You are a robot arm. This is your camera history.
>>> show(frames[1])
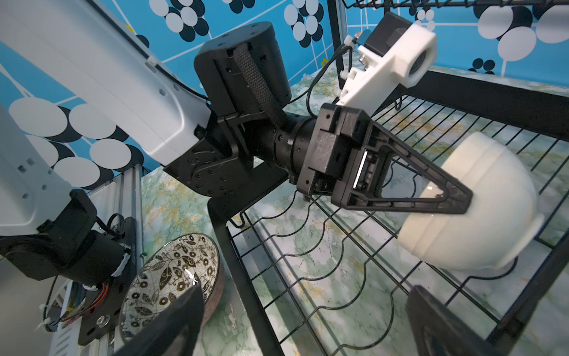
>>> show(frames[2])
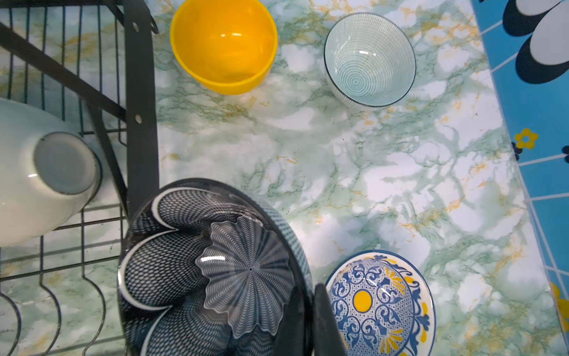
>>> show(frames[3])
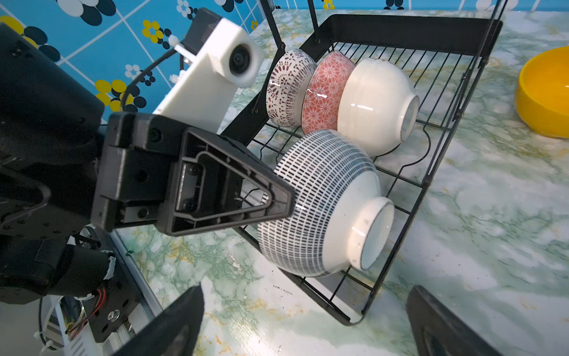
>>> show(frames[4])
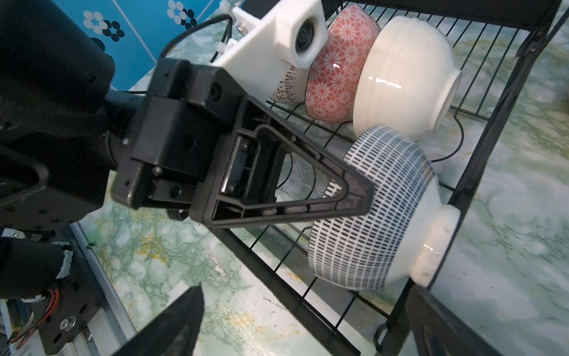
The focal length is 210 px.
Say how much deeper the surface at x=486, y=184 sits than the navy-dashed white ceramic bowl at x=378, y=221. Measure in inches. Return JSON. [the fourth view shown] {"result_in": 3.8}
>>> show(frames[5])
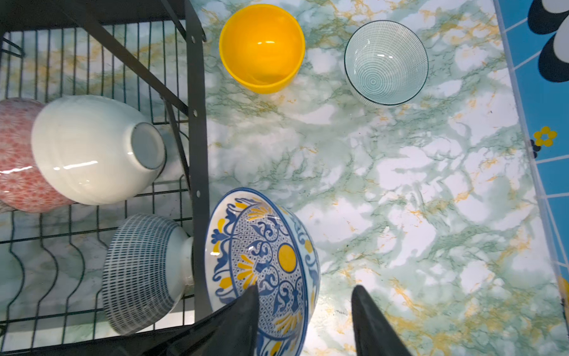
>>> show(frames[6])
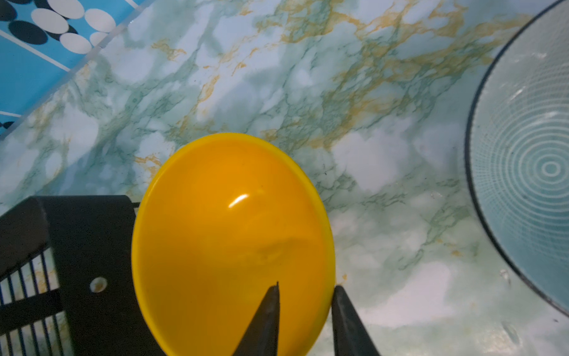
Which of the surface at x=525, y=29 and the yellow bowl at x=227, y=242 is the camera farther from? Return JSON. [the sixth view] {"result": "yellow bowl at x=227, y=242"}
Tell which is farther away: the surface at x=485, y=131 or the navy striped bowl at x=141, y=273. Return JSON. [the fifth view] {"result": "surface at x=485, y=131"}
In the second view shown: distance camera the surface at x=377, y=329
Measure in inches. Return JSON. {"result_in": 9.2}
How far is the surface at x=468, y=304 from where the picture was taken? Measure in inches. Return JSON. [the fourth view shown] {"result_in": 6.9}
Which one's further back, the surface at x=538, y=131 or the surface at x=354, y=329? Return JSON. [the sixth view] {"result": "surface at x=538, y=131"}
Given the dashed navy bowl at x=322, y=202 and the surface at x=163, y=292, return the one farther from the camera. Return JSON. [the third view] {"result": "surface at x=163, y=292"}
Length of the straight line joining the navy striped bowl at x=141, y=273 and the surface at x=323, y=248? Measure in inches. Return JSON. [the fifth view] {"result_in": 8.4}
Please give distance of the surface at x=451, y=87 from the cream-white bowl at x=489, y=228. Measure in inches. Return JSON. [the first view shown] {"result_in": 11.3}
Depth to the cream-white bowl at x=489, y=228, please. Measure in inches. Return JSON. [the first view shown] {"result_in": 5.1}
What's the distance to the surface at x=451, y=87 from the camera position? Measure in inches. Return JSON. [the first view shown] {"result_in": 12.7}
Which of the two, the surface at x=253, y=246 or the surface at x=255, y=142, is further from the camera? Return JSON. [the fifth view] {"result": "surface at x=255, y=142"}
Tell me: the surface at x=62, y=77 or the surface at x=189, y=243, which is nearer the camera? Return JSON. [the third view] {"result": "surface at x=62, y=77"}
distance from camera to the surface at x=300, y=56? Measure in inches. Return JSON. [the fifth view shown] {"result_in": 11.0}
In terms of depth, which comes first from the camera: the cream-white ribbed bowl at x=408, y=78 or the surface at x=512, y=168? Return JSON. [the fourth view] {"result": "cream-white ribbed bowl at x=408, y=78"}
